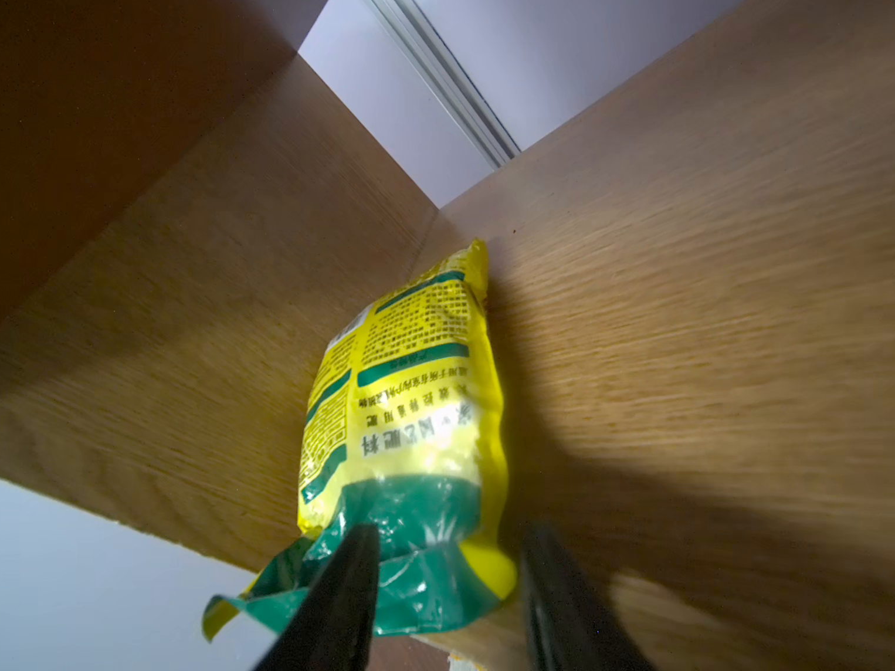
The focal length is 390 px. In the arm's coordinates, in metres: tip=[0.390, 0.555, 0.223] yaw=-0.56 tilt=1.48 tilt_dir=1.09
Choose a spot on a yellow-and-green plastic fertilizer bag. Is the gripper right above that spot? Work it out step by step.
Yellow-and-green plastic fertilizer bag: pixel (403, 467)
Spot straight below the gripper: (506, 588)
Error right in the picture ≈ -0.017 m
Error up in the picture ≈ 0.032 m
Picture right, in the arm's axes = (cos(yaw), sin(yaw)) = (cos(-0.56), sin(-0.56)) = (0.847, -0.531)
Picture up, in the arm's axes = (-sin(yaw), cos(yaw)) = (0.531, 0.847)
Move = error right · picture right + error up · picture up = -0.017 · (0.847, -0.531) + 0.032 · (0.531, 0.847) = (0.003, 0.036) m
New position = tip + move = (0.390, 0.555) + (0.003, 0.036) = (0.393, 0.591) m
Distance to move = √(0.003² + 0.036²) = 0.036 m
Lined up (within 0.02 m)? 0.036 ≥ 0.02, so no
